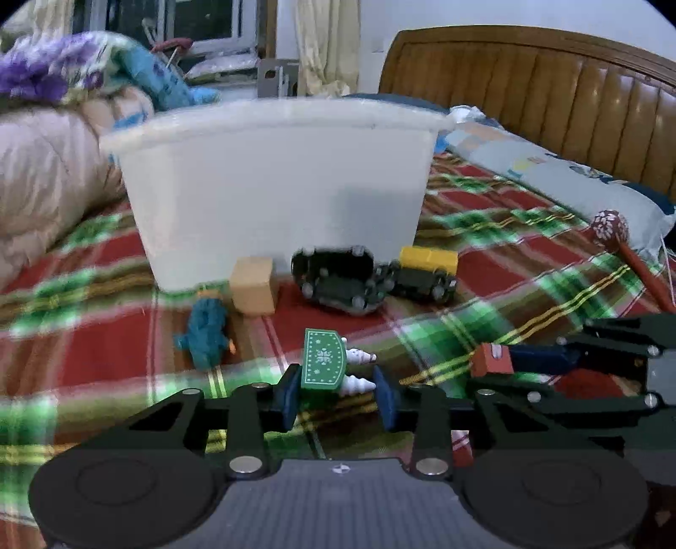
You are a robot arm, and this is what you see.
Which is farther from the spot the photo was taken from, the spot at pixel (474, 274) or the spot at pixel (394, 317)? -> the spot at pixel (474, 274)
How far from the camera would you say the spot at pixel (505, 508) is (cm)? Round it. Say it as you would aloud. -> four centimetres
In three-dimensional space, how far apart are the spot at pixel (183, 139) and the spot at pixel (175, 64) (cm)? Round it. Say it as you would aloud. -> two hundred fifty-three centimetres
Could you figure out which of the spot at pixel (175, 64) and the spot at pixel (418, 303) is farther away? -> the spot at pixel (175, 64)
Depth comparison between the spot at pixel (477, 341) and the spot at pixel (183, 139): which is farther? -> the spot at pixel (477, 341)
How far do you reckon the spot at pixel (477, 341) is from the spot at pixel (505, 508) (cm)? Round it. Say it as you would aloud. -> eighteen centimetres
